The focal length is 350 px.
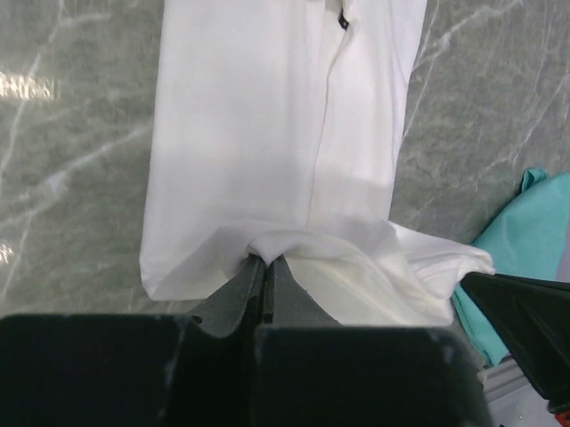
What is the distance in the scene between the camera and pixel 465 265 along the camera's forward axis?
23.1cm

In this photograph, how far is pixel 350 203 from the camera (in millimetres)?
327

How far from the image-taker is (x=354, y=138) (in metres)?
0.323

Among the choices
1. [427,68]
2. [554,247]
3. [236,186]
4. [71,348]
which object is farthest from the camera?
[554,247]

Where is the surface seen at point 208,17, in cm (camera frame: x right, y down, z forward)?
(-5.2, -13.8, 24.0)

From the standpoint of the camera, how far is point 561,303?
0.199 m

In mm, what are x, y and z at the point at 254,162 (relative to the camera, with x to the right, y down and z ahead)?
(-23, -43, 278)

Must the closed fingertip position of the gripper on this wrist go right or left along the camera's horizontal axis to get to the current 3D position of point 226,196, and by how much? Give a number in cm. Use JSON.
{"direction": "left", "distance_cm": 3.8}

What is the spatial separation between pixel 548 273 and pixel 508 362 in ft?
0.571

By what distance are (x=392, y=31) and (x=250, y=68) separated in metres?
0.150

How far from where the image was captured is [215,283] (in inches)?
10.88

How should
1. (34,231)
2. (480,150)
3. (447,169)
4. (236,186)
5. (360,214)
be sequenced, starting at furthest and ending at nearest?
(480,150), (447,169), (360,214), (236,186), (34,231)

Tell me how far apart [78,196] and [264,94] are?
151mm

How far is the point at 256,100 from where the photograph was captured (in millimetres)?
270

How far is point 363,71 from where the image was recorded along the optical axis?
0.313 metres

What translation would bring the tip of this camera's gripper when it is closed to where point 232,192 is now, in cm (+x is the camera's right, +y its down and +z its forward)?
(-3.4, -3.6, 12.2)

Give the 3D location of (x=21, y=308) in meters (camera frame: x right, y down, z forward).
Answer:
(-0.166, 0.059, 0.218)

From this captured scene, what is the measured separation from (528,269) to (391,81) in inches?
14.63

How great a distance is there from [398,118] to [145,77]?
0.233 metres

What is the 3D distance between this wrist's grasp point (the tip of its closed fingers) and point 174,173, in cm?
13.1

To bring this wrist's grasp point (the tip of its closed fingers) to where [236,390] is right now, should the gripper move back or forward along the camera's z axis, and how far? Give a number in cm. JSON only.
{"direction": "back", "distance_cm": 8.9}

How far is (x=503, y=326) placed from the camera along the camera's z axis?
22.2 cm

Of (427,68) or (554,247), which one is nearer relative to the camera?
(427,68)

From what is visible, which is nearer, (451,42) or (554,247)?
(451,42)

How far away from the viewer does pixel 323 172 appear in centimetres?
31.1

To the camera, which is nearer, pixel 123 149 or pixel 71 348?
pixel 71 348

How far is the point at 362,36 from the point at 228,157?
16.4 centimetres
